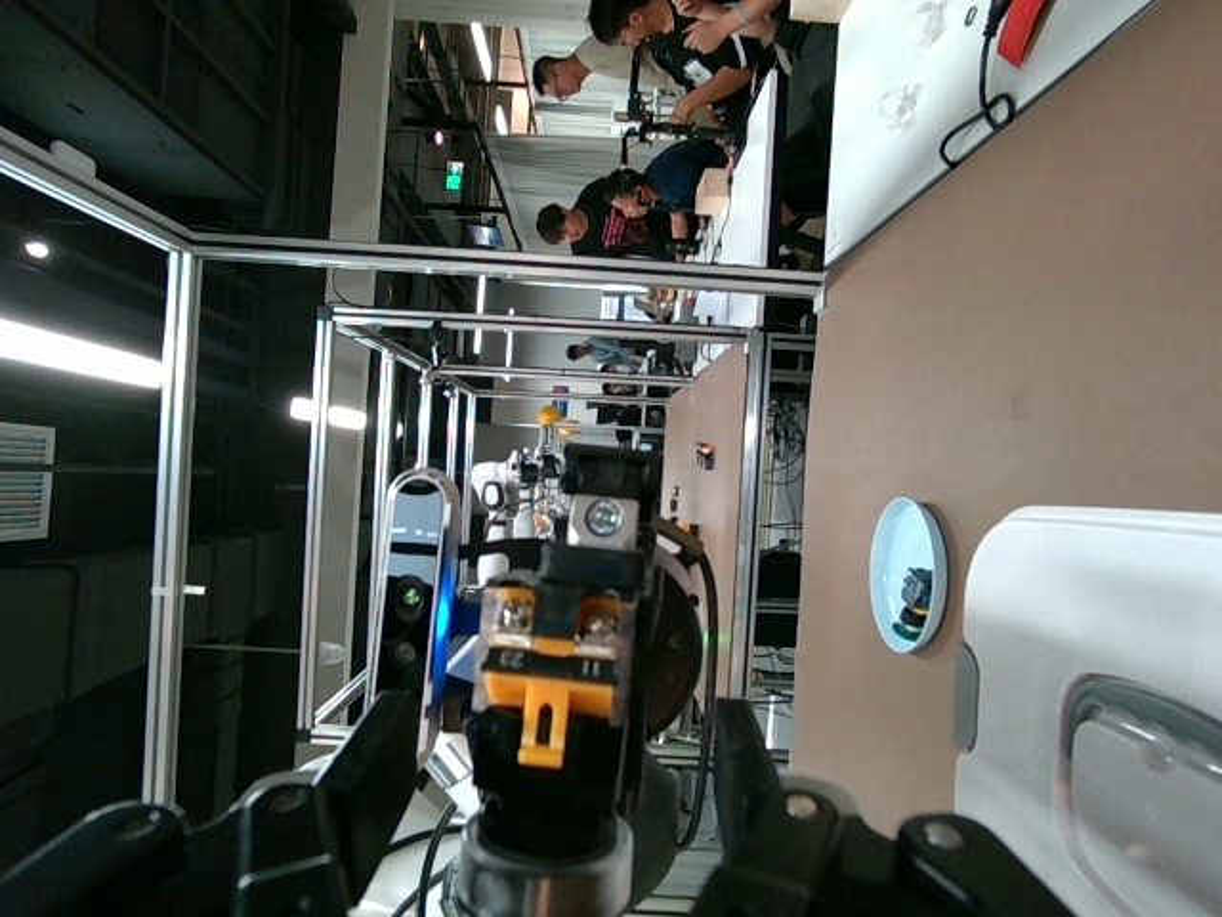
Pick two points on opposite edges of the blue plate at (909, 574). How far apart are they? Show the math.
Real size ~ 18.1 cm
Edge pixels: (909, 499), (909, 654)
Size in the image = 654 - 499 = 155 px
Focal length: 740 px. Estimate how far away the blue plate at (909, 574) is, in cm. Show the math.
Depth = focal length * real size / size in the image = 740 * 18.1 / 155 = 86.4 cm
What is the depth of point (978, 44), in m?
0.81
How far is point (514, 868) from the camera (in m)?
0.20
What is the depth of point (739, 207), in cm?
240.7
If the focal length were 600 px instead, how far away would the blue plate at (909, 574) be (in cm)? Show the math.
Depth = focal length * real size / size in the image = 600 * 18.1 / 155 = 70.1 cm
